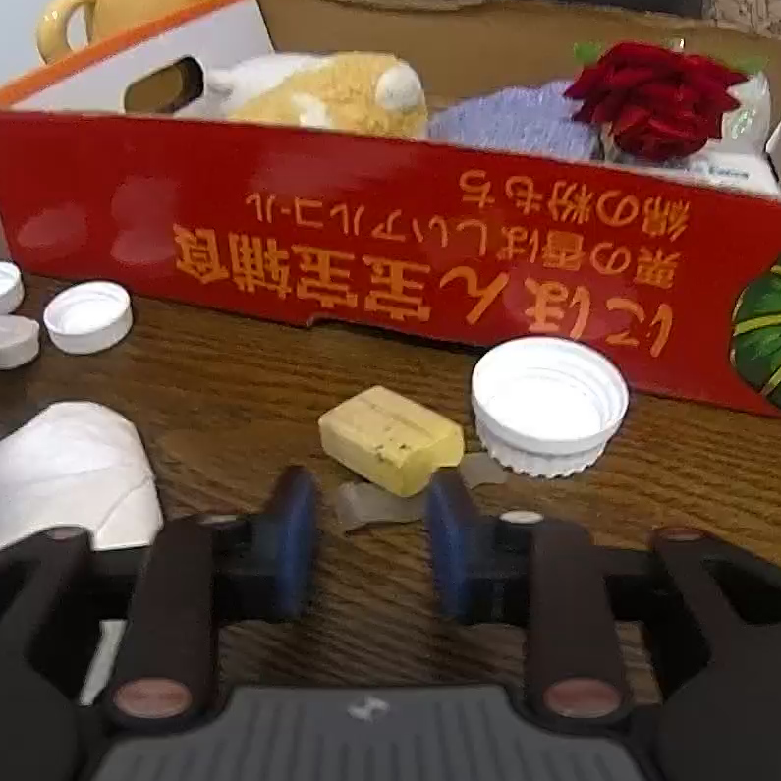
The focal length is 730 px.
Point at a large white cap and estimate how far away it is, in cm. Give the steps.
Pixel: (552, 404)
Edge pixels: (472, 407), (628, 407)
Apparent size = 628 - 472 = 156 px
True size ~ 4.0 cm
Distance = focal length * true size / apparent size = 730 * 4.0 / 156 = 18.7 cm
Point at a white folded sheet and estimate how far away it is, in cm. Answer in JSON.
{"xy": [26, 486], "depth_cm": 16.1}
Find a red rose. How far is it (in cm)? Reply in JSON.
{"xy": [653, 92], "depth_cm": 21.0}
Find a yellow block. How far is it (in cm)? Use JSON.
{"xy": [390, 438], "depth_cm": 17.0}
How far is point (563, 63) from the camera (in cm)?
36.6
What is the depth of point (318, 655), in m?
0.139
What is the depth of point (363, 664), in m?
0.138
